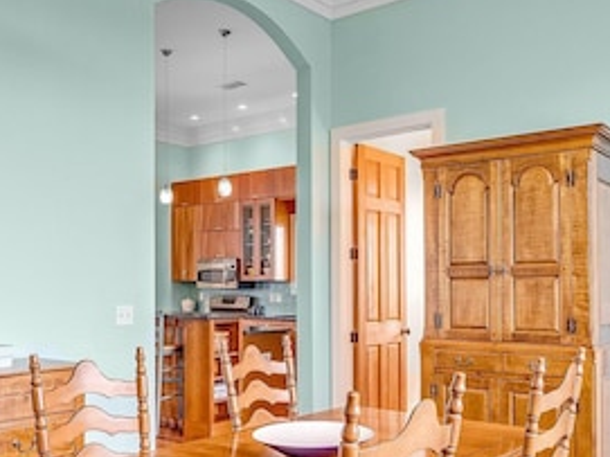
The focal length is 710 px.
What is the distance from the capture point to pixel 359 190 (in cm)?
527

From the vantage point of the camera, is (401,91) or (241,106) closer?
(401,91)

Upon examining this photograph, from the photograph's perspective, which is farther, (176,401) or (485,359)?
(176,401)

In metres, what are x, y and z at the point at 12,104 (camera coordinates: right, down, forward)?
(-1.37, -0.57, 3.35)

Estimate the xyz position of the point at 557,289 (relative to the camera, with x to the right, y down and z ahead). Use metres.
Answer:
(1.29, 0.32, 3.61)

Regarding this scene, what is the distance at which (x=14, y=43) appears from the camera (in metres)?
3.39

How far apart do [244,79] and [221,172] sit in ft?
6.08

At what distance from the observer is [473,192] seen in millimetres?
3939

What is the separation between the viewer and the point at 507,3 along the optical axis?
4.49 meters

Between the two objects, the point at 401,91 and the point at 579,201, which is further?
the point at 401,91

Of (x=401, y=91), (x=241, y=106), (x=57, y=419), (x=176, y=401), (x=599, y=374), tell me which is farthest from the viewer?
(x=241, y=106)

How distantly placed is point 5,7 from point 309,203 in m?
2.42

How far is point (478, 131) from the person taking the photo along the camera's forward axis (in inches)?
180

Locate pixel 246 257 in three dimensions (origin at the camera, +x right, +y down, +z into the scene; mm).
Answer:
(-648, 341, 7817)

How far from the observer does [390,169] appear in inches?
224

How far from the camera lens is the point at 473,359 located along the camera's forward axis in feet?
12.5

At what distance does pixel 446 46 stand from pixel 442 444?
3637 millimetres

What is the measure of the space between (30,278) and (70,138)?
734 mm

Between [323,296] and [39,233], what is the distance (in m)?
2.25

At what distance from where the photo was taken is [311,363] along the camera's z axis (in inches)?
195

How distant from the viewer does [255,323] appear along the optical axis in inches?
261

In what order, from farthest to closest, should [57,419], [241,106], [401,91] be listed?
[241,106], [401,91], [57,419]

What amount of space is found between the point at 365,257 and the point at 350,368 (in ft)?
2.68
